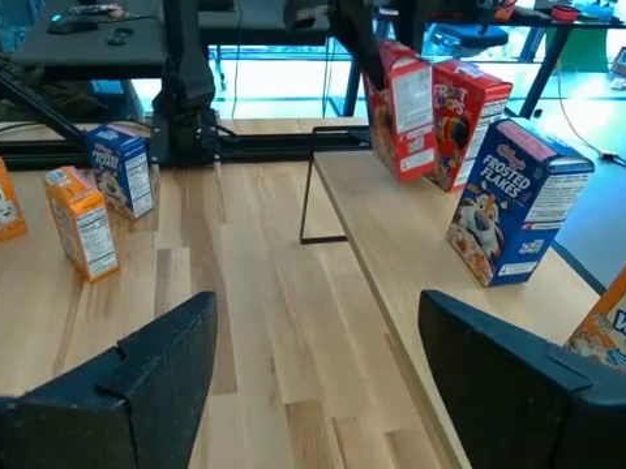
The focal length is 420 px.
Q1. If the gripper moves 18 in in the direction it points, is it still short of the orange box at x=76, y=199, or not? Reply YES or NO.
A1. NO.

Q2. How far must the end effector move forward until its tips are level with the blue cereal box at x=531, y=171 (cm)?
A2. 20.6 cm forward.

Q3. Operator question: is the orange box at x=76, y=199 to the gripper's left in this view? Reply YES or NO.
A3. YES.

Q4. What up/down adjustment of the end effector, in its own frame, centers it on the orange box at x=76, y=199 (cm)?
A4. The gripper should go 7.2 cm down.

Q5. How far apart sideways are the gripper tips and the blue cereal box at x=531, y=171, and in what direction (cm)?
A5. Roughly 16.9 cm to the right.

